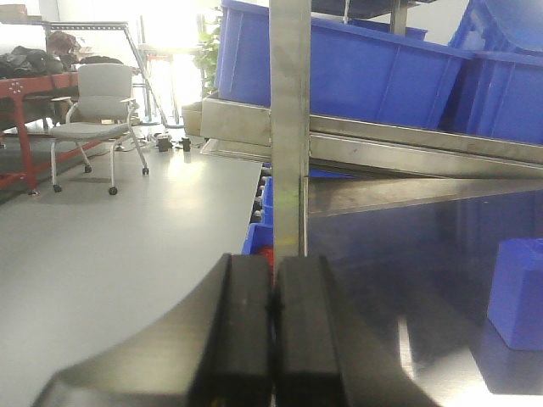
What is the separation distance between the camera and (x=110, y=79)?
291.6cm

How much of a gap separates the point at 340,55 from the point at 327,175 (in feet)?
0.744

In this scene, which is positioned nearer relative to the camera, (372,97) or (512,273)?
(512,273)

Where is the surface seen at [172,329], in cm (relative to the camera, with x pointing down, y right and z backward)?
(2.7, -1.7, -8.0)

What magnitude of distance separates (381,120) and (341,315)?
30.71 inches

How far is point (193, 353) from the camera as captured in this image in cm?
7.1

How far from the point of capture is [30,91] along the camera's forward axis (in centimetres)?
251.8

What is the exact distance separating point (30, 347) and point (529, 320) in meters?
1.433

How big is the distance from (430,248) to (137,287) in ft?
4.511

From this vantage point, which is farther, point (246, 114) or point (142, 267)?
point (142, 267)

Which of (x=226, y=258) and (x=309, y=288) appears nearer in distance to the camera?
(x=309, y=288)

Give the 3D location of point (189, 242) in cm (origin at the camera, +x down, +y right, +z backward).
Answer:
(26.8, -34.1, -198.3)

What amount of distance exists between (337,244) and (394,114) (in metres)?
0.433

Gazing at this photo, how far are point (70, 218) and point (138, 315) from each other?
1.035 m

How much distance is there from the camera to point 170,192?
8.603 ft

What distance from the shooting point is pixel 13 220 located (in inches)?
88.23

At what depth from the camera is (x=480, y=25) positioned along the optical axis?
824mm

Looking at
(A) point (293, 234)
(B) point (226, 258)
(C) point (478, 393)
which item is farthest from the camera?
(A) point (293, 234)

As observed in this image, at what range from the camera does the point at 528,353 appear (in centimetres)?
30.7

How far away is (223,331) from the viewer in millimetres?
85

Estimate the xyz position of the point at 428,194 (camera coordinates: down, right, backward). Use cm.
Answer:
(1.4, 25.5, -64.8)

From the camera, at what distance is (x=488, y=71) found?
0.748 metres

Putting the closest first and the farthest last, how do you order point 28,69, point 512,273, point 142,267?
1. point 512,273
2. point 142,267
3. point 28,69
